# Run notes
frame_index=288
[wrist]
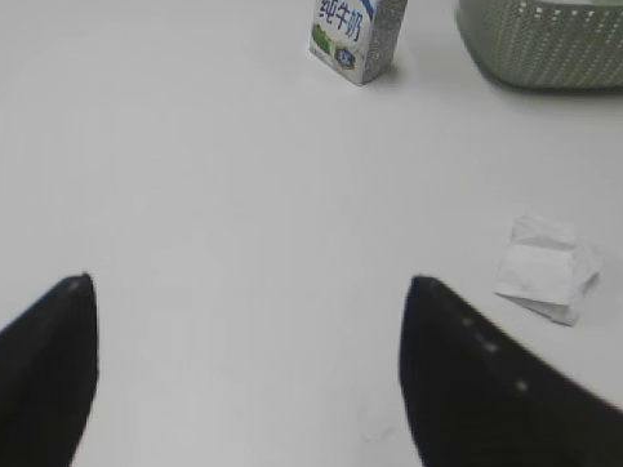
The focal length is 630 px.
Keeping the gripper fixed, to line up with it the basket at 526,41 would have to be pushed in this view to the left.
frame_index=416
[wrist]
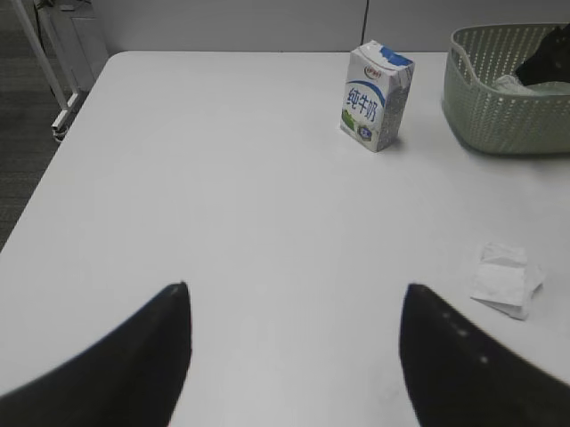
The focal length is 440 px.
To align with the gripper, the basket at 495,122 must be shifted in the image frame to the left.
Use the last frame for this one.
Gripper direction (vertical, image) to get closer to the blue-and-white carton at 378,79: up.
